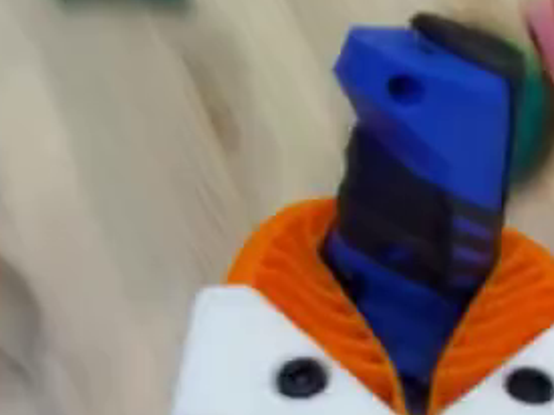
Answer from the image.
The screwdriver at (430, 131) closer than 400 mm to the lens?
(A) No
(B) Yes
(B)

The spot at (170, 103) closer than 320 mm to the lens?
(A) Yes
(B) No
(B)

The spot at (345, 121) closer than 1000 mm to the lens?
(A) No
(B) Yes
(B)

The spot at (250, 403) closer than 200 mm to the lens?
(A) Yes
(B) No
(A)

